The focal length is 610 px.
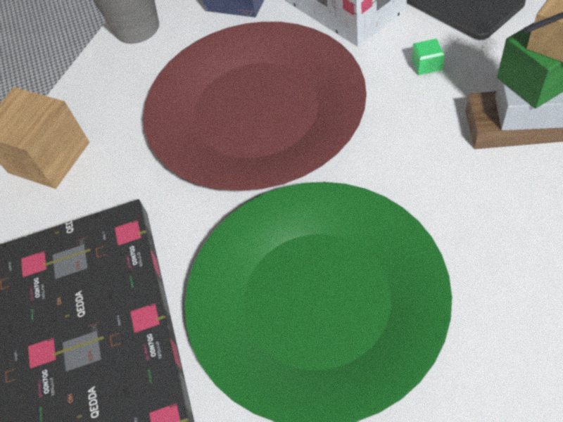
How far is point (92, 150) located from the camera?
1.776 ft

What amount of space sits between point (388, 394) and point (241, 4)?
0.400 metres

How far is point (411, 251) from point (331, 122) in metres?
0.138

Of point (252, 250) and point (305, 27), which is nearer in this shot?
point (252, 250)

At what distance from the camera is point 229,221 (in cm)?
46.4

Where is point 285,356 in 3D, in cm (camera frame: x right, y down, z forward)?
(0.3, 9.8, 41.4)

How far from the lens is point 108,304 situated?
431 millimetres

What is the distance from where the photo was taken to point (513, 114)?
456 millimetres

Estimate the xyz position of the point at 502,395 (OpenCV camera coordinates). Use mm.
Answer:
(140, 117, 387)

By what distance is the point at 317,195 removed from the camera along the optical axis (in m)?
0.469

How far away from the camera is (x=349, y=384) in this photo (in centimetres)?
39.2

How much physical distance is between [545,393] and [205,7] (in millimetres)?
467

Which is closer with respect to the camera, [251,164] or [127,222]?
[127,222]

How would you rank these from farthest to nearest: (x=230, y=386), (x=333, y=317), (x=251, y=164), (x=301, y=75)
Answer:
(x=301, y=75) > (x=251, y=164) > (x=333, y=317) > (x=230, y=386)

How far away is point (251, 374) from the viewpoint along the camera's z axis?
0.403 meters

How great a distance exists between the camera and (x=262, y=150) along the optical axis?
0.512 meters

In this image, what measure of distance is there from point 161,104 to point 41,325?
218 mm

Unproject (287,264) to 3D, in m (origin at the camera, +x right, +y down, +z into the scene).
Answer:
(0.004, 0.039, 0.452)

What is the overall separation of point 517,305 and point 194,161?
0.887ft

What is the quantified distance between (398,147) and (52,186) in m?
0.293

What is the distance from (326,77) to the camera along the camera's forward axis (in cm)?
54.0

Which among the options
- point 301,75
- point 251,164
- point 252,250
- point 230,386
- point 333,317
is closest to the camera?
point 230,386
